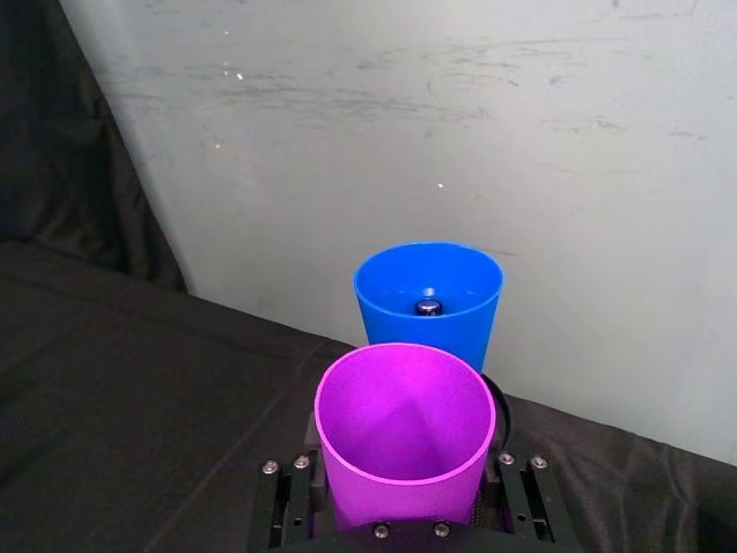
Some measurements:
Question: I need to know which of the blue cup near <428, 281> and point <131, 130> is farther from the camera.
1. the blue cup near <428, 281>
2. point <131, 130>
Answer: 2

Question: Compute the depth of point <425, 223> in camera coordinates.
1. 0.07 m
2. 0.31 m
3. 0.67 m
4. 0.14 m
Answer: 3

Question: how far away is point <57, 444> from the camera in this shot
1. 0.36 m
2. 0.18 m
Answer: 1

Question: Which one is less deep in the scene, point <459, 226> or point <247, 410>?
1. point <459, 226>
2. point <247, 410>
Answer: 2

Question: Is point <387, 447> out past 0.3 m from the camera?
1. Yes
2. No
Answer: 2

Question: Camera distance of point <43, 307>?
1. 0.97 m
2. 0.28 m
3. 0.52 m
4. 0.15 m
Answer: 3

